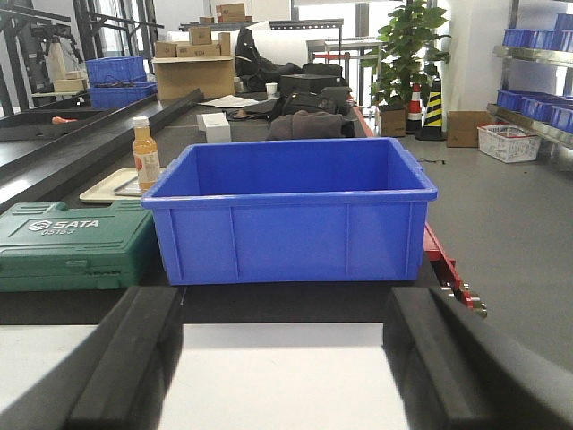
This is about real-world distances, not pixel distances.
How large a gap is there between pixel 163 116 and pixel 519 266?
6.188 ft

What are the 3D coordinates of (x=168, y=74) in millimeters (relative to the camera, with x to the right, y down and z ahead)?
(-688, -748, 2632)

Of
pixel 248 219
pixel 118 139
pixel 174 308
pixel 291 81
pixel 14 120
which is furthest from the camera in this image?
pixel 14 120

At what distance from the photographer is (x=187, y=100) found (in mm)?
2395

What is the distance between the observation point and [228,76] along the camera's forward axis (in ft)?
8.868

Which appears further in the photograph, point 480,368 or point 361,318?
point 361,318

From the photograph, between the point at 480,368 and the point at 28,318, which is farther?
the point at 28,318

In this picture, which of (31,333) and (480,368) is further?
(31,333)

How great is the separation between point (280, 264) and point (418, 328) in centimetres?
67.5

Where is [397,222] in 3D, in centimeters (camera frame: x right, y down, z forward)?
(18.3, 3.5, 72.2)

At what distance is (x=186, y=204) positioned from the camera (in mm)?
714

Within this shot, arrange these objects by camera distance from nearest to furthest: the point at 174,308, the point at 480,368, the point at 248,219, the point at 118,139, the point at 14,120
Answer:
1. the point at 480,368
2. the point at 174,308
3. the point at 248,219
4. the point at 118,139
5. the point at 14,120

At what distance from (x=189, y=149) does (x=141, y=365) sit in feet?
3.105

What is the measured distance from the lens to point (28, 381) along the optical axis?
652 mm

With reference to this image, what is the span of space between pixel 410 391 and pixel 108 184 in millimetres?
1311

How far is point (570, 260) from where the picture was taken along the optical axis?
2281 millimetres

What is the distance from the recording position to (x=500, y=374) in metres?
0.078

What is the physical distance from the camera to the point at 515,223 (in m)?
2.707

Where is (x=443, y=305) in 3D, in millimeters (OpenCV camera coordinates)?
(38, 25, 107)

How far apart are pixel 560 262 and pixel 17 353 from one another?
7.863ft

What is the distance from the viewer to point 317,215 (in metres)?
0.724

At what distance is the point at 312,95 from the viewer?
6.530ft
